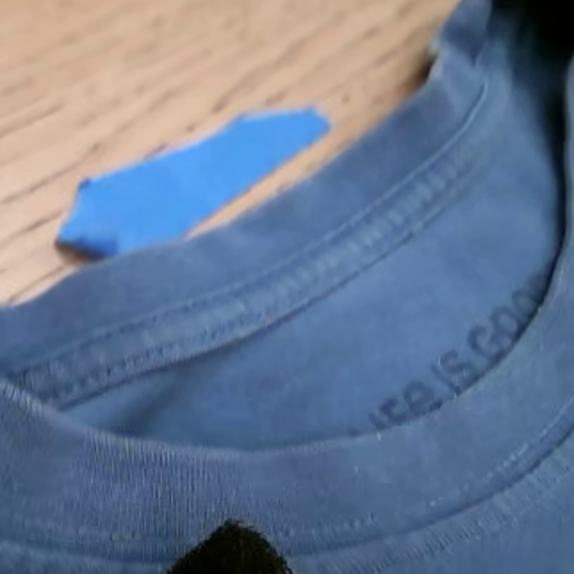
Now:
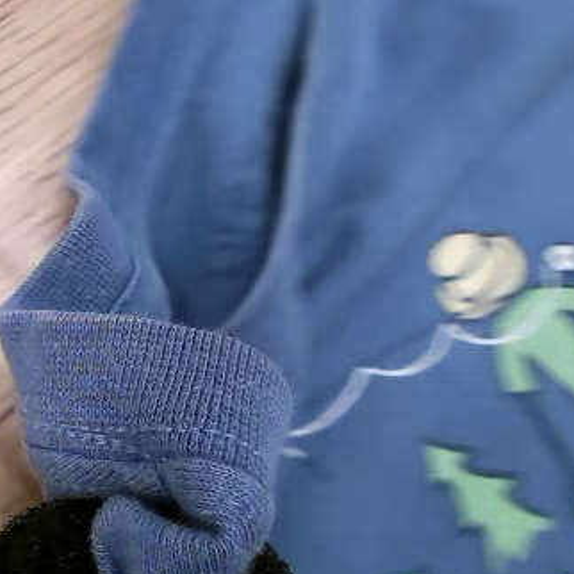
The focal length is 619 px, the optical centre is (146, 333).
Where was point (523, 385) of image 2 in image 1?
out of view
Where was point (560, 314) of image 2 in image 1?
out of view
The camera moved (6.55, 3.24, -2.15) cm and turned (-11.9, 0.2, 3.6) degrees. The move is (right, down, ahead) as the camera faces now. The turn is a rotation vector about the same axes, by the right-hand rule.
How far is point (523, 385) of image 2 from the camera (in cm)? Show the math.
Match in image 1: out of view, so can't triangulate
Estimated depth ≈ 14.0 cm
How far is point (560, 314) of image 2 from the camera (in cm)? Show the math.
Match in image 1: out of view, so can't triangulate
Estimated depth ≈ 14.6 cm
